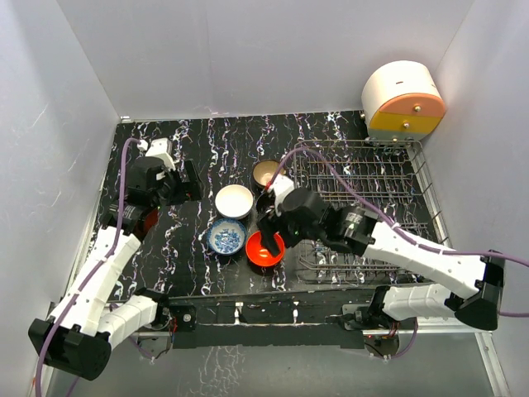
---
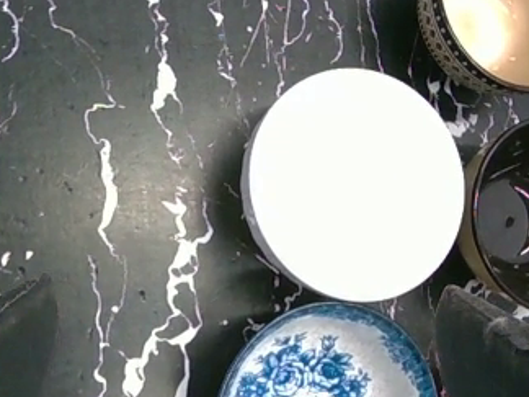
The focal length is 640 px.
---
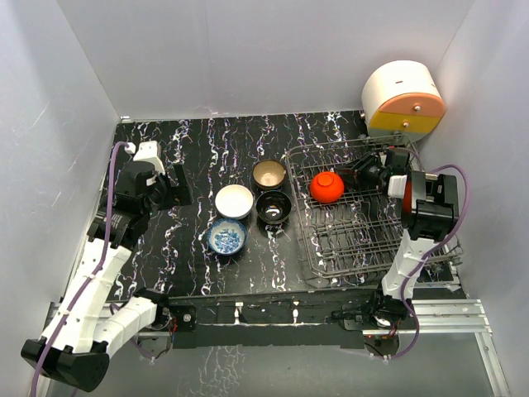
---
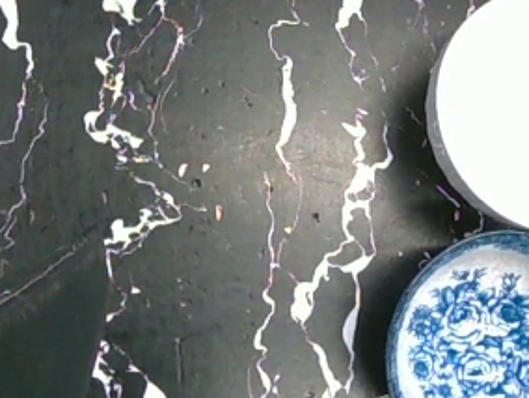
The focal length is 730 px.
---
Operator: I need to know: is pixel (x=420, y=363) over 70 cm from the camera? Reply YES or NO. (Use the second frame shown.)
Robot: NO.
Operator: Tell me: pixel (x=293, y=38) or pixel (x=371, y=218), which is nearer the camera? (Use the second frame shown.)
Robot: Pixel (x=371, y=218).
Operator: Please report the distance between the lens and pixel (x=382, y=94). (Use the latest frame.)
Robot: 39.1 cm.
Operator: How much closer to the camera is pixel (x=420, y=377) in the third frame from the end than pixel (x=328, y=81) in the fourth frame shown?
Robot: 5.9 cm.
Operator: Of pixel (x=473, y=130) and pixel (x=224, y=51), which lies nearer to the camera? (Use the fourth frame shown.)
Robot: Pixel (x=473, y=130).
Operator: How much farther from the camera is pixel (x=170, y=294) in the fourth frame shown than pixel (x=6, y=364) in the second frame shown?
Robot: 26.1 cm.
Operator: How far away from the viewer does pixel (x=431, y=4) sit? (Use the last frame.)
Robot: 39.7 cm.
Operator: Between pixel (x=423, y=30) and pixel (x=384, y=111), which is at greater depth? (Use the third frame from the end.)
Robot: Pixel (x=423, y=30).
